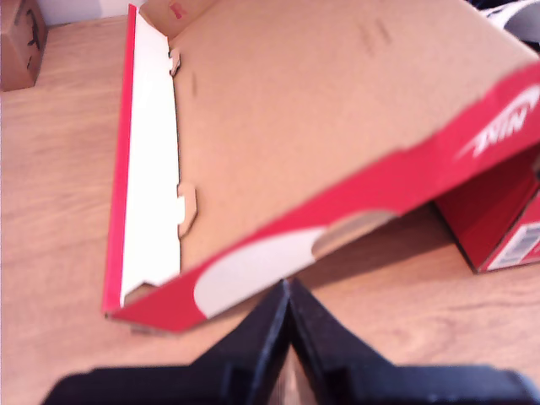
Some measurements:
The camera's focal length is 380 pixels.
From the viewpoint of this photo, point (186, 294) is 167 mm away.
Relative to the camera, point (132, 112) sits at a depth of 269 mm.
Comparing point (51, 80) with point (326, 363), the object at greater depth is point (51, 80).
The depth of point (153, 207) is 229 mm.
The distance of point (229, 353) from point (326, 363) is about 21 mm.
Of point (229, 353) and point (470, 256), the one with the larger depth is point (470, 256).
